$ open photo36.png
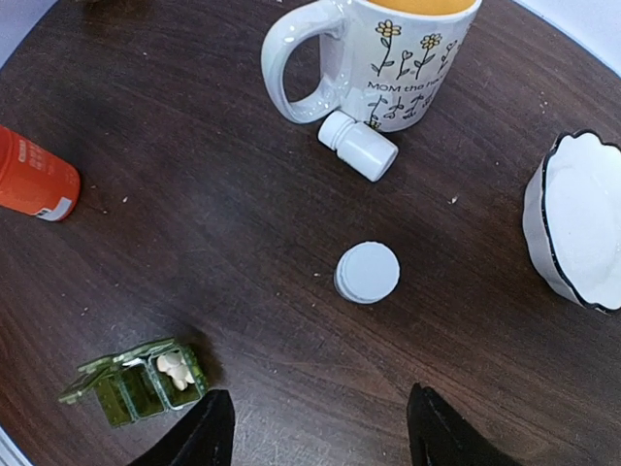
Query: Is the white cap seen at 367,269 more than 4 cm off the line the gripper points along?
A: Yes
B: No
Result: B: No
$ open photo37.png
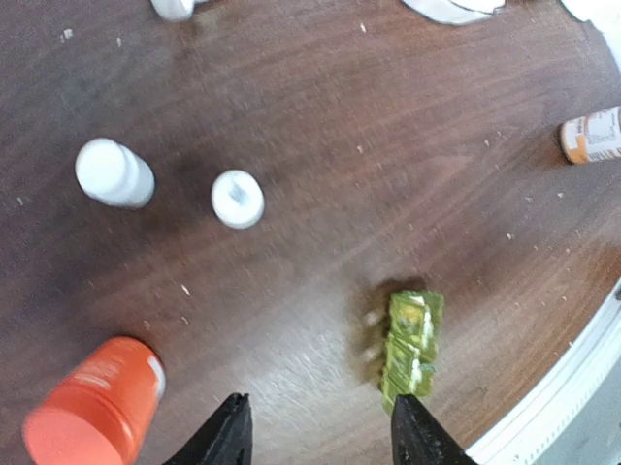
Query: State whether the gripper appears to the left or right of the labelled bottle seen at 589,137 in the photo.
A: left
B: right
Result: A: left
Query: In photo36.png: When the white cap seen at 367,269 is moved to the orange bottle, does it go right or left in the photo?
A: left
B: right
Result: A: left
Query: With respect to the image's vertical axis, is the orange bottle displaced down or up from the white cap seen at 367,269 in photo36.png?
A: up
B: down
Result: A: up
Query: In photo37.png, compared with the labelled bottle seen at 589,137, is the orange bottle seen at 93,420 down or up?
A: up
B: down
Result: B: down
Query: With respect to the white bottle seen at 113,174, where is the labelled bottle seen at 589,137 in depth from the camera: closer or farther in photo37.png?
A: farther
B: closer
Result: A: farther
